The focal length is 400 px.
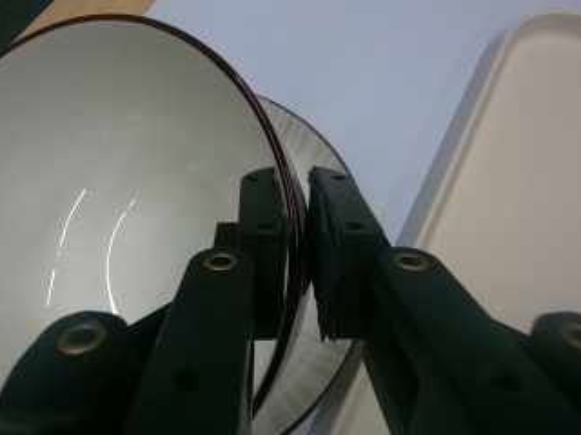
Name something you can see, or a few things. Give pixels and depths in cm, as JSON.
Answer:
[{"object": "white ribbed bowl", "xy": [80, 218], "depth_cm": 14.0}]

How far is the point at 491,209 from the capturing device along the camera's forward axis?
0.681ft

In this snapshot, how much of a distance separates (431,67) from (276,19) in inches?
4.18

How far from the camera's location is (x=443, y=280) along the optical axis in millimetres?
71

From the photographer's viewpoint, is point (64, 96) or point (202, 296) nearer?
point (202, 296)

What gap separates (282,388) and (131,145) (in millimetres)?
110

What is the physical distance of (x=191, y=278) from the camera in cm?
6.7

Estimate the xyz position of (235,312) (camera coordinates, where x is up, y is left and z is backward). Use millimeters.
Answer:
(-15, 9, -60)

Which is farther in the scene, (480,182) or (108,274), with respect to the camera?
(480,182)

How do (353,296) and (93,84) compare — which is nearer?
(353,296)

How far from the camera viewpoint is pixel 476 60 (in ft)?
0.814

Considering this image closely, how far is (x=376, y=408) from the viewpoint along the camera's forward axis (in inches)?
6.76

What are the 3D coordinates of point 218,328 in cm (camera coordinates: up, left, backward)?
(-1.6, 1.0, -5.6)

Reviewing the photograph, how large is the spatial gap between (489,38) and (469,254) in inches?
5.79

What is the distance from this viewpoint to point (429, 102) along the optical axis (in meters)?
0.237

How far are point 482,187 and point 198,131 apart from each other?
0.515ft

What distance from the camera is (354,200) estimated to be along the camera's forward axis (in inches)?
3.75

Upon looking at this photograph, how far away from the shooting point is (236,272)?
0.069 m
